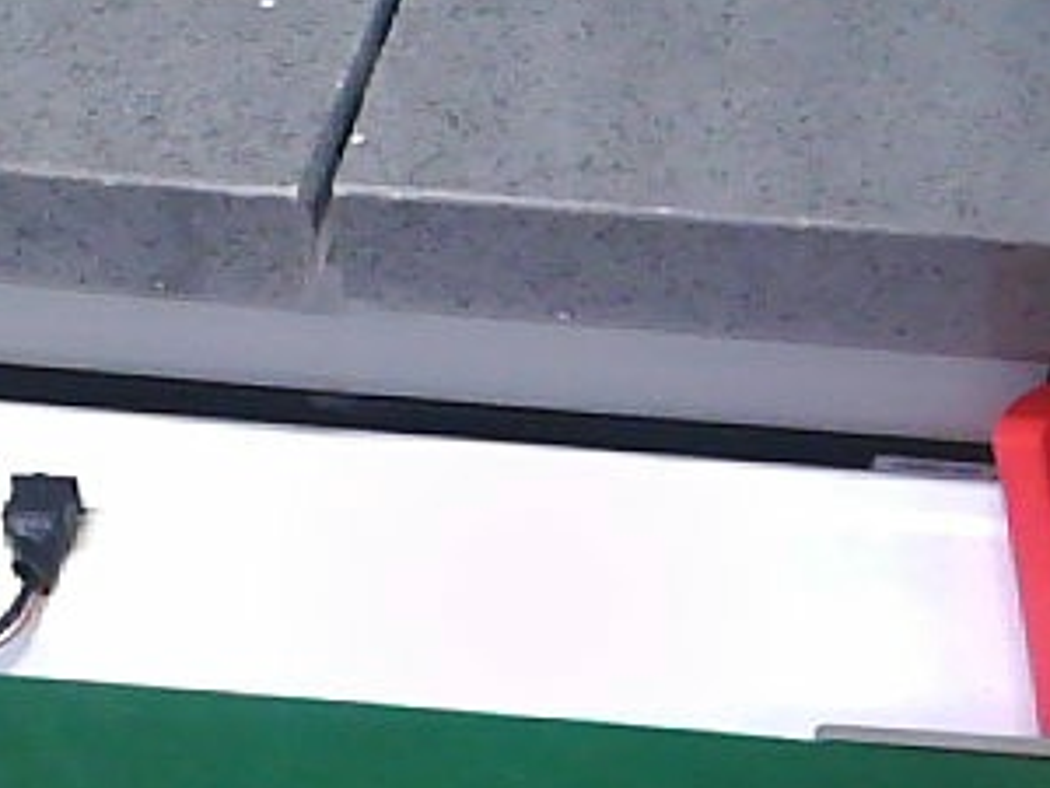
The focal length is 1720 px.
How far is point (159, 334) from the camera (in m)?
0.555
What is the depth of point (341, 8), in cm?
56.4
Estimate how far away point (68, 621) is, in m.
0.506
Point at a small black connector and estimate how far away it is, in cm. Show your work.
Position in the image: (43, 516)
Opposite edges: (43, 474), (43, 593)
Size in pixels = 593 - 474 = 119 px
Real size ≈ 3.8 cm
Distance from the camera = focal length · real size / size in pixels = 1720 · 3.8 / 119 = 54.9 cm
